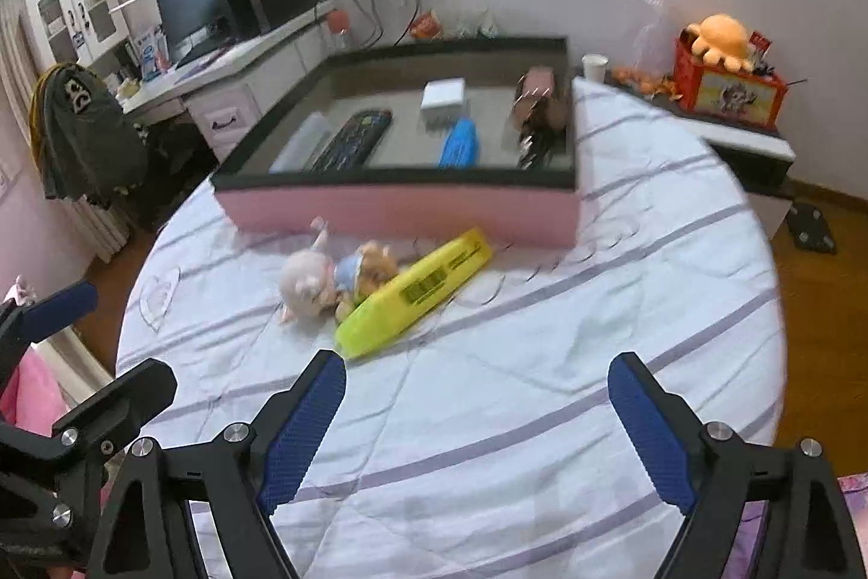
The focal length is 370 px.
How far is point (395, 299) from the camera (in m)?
0.198
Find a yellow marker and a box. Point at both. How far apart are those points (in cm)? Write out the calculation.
Yellow marker: at (419, 289), depth ≈ 20.3 cm
Box: at (750, 99), depth ≈ 75.6 cm
Gap in the image plane ≈ 92.4 cm
Depth gap = 75.6 − 20.3 = 55.3 cm
Total distance = √(gap in the image plane² + depth gap²) = √(92.4² + 55.3²) = 107.7 cm
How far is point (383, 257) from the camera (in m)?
0.211
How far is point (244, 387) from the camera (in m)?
0.186
